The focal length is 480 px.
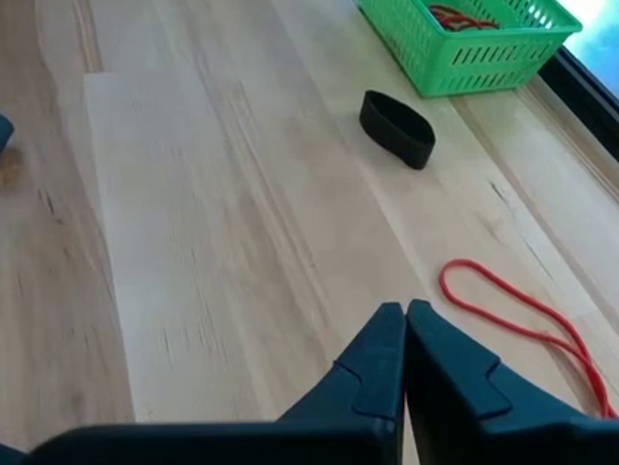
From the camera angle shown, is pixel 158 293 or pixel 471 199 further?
pixel 471 199

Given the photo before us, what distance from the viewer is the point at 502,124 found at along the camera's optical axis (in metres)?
0.315

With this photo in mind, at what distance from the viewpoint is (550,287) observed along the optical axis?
0.237 m

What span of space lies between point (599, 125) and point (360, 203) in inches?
7.71

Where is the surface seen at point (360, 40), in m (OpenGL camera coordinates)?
(0.039, 0.142, -0.353)

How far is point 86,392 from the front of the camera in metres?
0.186

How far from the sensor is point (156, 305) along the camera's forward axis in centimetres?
21.0

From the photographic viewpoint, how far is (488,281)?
0.772 ft

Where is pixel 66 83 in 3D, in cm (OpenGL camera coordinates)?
(-13.6, 8.4, -28.7)

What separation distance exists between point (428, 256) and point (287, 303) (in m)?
0.077

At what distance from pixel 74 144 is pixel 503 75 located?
0.878ft

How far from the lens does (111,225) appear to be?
232 millimetres

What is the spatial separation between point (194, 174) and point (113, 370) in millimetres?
106

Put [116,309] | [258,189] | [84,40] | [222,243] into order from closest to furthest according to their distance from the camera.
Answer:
1. [116,309]
2. [222,243]
3. [258,189]
4. [84,40]

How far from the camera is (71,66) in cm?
29.5

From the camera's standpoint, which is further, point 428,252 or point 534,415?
point 428,252

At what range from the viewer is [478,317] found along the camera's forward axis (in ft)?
0.730
